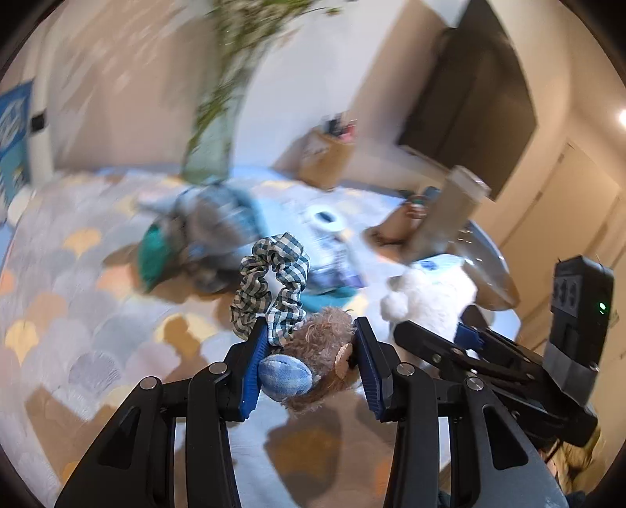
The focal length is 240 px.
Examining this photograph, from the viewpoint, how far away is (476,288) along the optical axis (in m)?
0.345

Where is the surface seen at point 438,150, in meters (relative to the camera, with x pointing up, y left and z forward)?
(0.287, -0.334, 0.520)

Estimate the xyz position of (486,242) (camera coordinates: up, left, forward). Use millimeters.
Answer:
(51, -523, 574)

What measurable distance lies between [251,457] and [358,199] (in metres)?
0.502

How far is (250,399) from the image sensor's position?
7.0cm

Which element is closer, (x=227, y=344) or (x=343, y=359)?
(x=343, y=359)

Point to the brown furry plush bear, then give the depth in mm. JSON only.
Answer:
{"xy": [319, 352], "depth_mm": 97}

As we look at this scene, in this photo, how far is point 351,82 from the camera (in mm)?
404

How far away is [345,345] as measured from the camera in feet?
0.331

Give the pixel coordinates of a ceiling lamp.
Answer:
(622, 116)

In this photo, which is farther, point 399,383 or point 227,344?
point 227,344

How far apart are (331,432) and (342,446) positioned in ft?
0.058

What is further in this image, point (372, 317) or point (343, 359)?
point (372, 317)

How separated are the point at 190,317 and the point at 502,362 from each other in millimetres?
269

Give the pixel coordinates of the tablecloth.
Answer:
[78,297]

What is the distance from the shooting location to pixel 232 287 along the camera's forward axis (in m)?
0.240

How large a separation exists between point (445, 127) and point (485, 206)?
1.051 metres

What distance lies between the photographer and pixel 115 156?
0.302 m

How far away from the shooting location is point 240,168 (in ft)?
1.480

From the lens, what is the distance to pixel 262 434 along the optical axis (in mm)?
149
